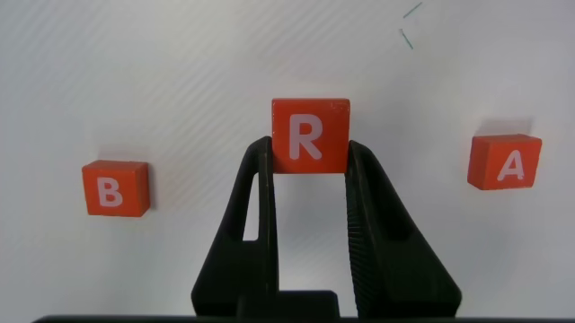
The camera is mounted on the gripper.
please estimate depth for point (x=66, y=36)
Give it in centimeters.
15.1 centimeters

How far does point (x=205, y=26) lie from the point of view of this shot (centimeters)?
15.2 centimeters

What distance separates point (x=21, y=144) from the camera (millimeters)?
166 millimeters

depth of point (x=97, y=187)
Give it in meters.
0.160 meters

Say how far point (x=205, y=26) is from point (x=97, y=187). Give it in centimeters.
10.6 centimeters

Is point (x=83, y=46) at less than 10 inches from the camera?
Yes

